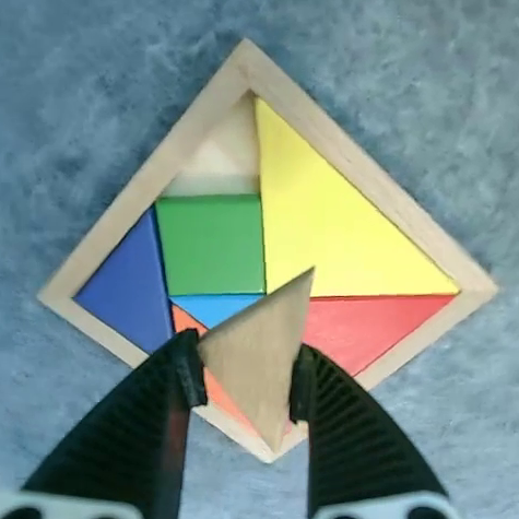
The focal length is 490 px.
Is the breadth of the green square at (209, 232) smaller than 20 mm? No
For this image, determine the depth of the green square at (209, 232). 16.8 cm
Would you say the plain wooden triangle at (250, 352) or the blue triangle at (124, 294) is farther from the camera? The blue triangle
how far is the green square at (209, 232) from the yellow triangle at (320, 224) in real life 3.8 cm
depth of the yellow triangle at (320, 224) 16.5 cm
